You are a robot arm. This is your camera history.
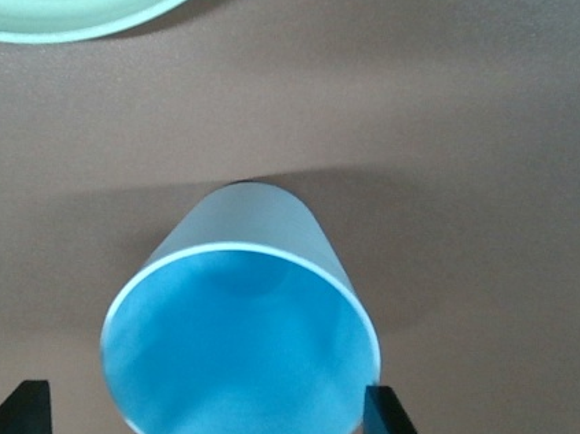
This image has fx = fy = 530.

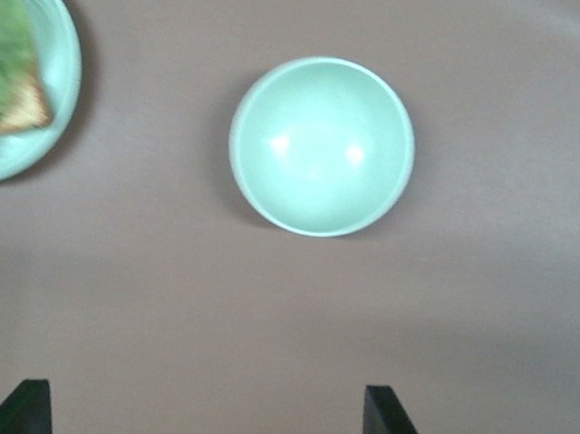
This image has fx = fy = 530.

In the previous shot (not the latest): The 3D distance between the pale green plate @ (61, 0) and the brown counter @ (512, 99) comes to 0.17 metres.
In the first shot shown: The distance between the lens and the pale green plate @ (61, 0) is 0.17 metres.
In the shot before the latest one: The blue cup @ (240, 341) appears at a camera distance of 0.21 metres.
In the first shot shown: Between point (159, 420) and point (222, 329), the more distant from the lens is point (222, 329).
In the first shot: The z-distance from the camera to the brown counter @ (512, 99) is 0.20 metres.
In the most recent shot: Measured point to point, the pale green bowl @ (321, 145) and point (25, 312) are 0.30 metres apart.
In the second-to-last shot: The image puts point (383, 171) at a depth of 0.21 metres.
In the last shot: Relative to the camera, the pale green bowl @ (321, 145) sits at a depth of 0.44 metres.
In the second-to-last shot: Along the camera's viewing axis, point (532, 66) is 0.20 metres out.
